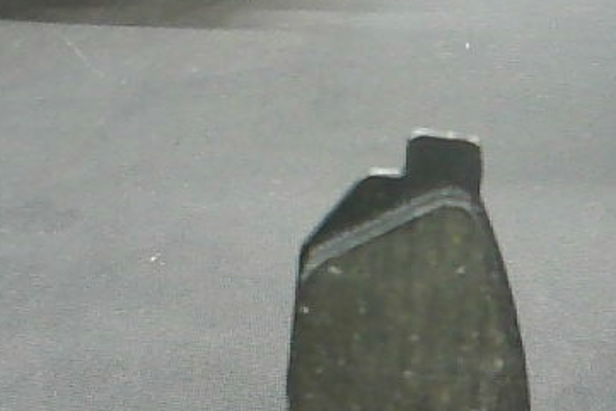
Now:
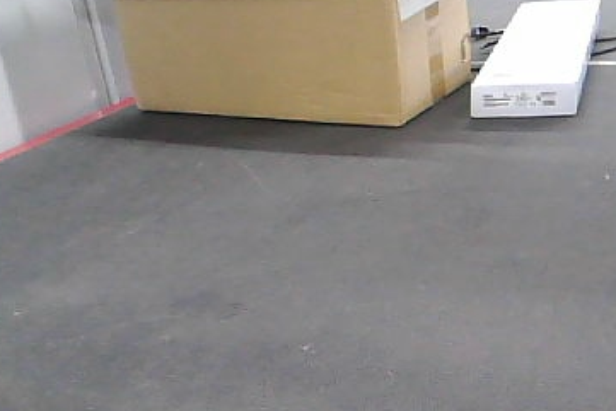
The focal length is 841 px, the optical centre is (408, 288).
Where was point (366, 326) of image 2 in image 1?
[218, 229]
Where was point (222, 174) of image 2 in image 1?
[44, 55]
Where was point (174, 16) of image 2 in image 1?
out of view
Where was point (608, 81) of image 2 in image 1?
out of view
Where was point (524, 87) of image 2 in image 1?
out of view
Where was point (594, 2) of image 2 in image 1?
out of view
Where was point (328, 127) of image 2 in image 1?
out of view
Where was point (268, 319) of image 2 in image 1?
[109, 228]
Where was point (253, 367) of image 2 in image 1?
[94, 285]
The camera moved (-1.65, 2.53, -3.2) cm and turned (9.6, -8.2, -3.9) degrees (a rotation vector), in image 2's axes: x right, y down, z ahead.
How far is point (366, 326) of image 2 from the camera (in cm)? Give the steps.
In image 1: (218, 229)
Lens distortion: small
Without the rotation = (218, 229) rotated by (-9.6, 8.2, 3.9) degrees = (341, 362)
Parallax in y = 362 - 326 = 36 px
Pixels from centre = 362 - 288 = 74 px
Depth = (focal length * move down - pixels from centre * move ahead) / parallax = (841 * 2.53 - 74 * (-3.2)) / 36 = (2127.73 - (-236.8)) / 36 = 2364.53 / 36 = 65.7 cm
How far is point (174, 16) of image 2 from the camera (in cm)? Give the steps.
In image 1: out of view, so can't triangulate
Depth: about 119.3 cm
